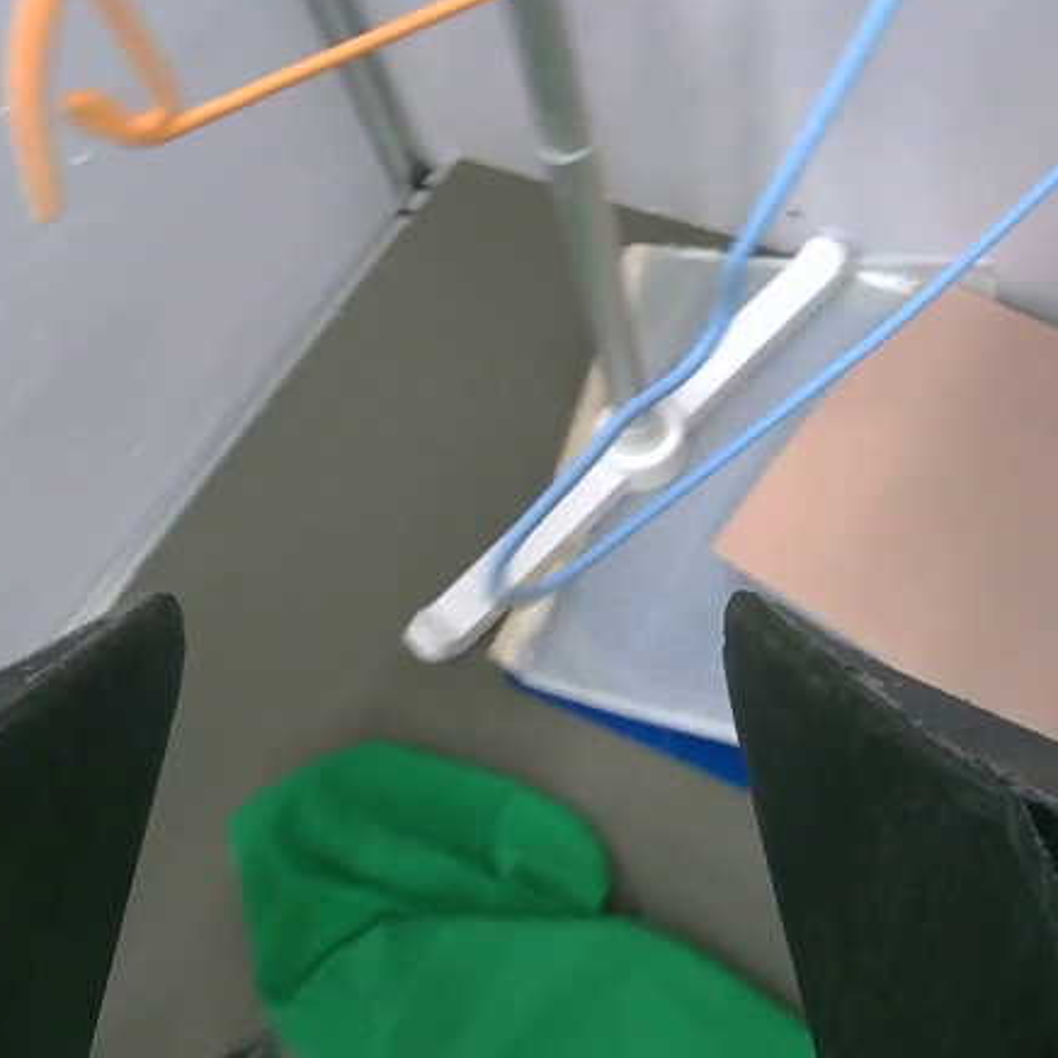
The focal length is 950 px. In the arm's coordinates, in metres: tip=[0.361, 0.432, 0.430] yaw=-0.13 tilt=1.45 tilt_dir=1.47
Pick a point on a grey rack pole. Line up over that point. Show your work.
Grey rack pole: pixel (564, 110)
Going straight down, the gripper lands at: (659, 932)
Gap right in the image ≈ 0.014 m, after correcting for the viewing angle (in raw pixels, the point is left of the landing spot)
Gap up in the image ≈ 0.257 m
Image right, in the arm's axes = (cos(yaw), sin(yaw)) = (cos(-0.13), sin(-0.13)) = (0.992, -0.130)
Image up, in the arm's axes = (-sin(yaw), cos(yaw)) = (0.130, 0.992)
Move = gap right · image right + gap up · image up = 0.014 · (0.992, -0.130) + 0.257 · (0.130, 0.992) = (0.047, 0.253) m
New position = tip + move = (0.361, 0.432) + (0.047, 0.253) = (0.408, 0.685) m
Distance to move = √(0.047² + 0.253²) = 0.257 m
Lined up before the move (within 0.02 m)? 0.257 ≥ 0.02, so no
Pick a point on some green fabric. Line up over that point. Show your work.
Green fabric: pixel (423, 899)
Going straight down, the gripper lands at: (659, 932)
Gap right in the image ≈ -0.119 m
Gap up in the image ≈ 0.022 m
Image right, in the arm's axes = (cos(yaw), sin(yaw)) = (cos(-0.13), sin(-0.13)) = (0.992, -0.130)
Image up, in the arm's axes = (-sin(yaw), cos(yaw)) = (0.130, 0.992)
Move = gap right · image right + gap up · image up = -0.119 · (0.992, -0.130) + 0.022 · (0.130, 0.992) = (-0.115, 0.037) m
New position = tip + move = (0.361, 0.432) + (-0.115, 0.037) = (0.246, 0.469) m
Distance to move = √((-0.115)² + 0.037²) = 0.121 m
Lined up before the move (within 0.02 m)? 0.121 ≥ 0.02, so no
